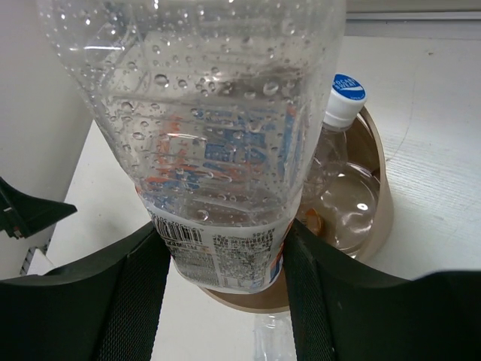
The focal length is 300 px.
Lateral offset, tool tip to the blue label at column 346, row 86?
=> Right: 6.8 cm
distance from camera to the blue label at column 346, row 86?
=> 17.3 cm
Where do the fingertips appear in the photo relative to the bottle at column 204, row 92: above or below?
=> Below
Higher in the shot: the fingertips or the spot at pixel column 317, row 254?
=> The fingertips
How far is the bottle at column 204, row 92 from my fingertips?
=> 8.3 cm
